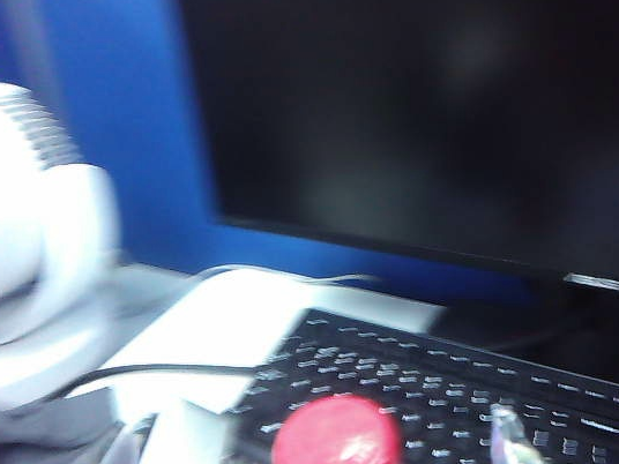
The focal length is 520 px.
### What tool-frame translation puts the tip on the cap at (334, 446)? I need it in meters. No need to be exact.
Right: 0.00 m, down: 0.05 m and forward: 0.03 m.

